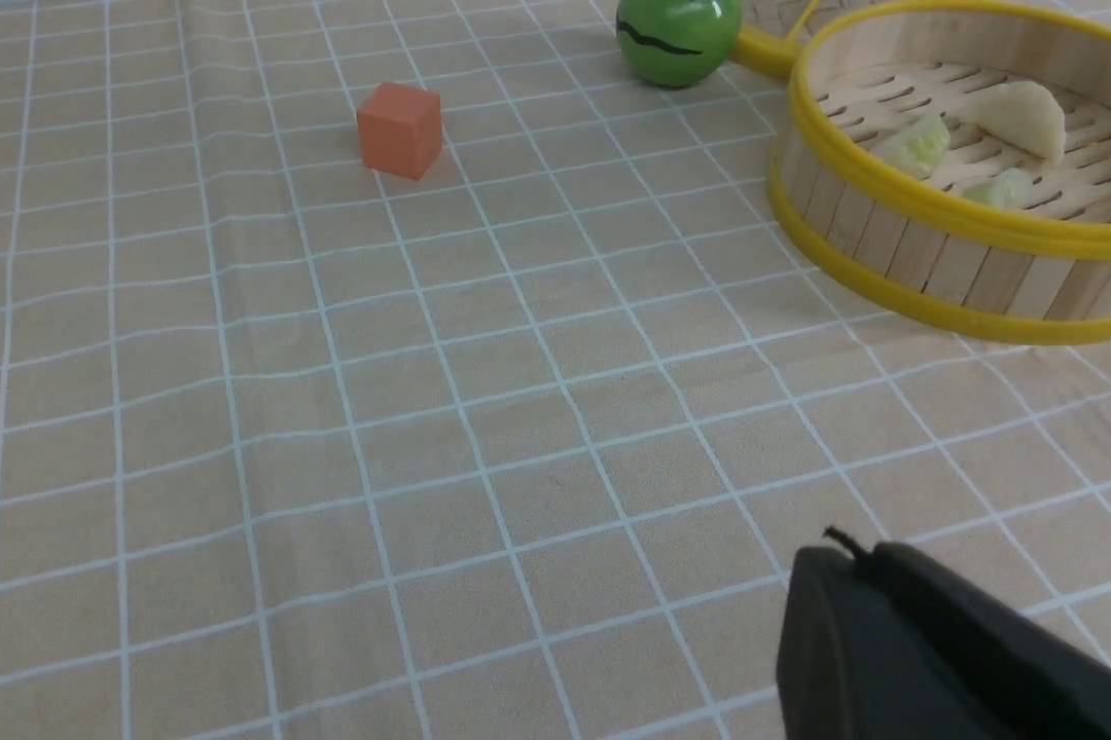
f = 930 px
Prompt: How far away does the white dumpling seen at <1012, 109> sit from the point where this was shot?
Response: about 19.3 inches

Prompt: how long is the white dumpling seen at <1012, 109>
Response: about 2.0 inches

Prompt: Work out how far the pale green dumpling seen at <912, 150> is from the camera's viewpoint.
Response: about 18.9 inches

